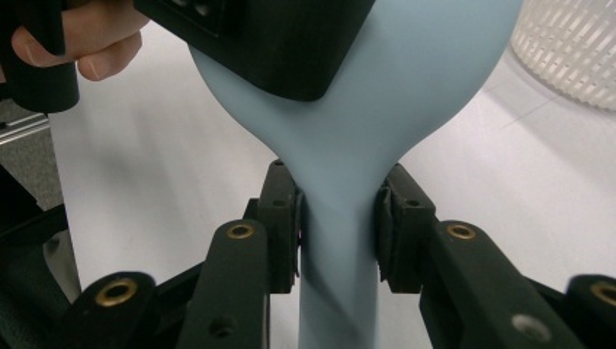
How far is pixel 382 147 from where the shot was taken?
7.9 cm

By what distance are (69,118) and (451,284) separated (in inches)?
10.36

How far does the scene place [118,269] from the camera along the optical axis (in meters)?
0.169

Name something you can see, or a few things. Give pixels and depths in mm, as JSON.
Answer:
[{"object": "basket", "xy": [574, 44], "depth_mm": 205}, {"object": "hairbrush", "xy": [378, 87], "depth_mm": 70}]

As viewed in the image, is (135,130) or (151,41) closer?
(135,130)

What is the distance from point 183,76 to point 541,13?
0.862ft

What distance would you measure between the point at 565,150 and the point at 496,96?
0.057 m

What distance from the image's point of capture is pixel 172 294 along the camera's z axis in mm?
65

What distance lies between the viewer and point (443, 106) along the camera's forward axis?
0.073 metres

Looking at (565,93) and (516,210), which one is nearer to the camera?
(516,210)

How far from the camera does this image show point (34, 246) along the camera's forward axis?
0.288 metres

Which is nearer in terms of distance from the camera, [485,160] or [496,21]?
[496,21]

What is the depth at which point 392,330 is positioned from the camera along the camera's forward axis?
0.498 ft

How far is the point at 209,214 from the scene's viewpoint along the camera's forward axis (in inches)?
7.24

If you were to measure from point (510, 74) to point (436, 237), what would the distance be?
0.232 m

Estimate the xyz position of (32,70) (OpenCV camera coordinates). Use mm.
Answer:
(-109, -42, 125)

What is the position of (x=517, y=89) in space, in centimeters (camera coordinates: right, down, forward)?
(15.7, -6.4, 23.3)

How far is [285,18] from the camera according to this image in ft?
0.165
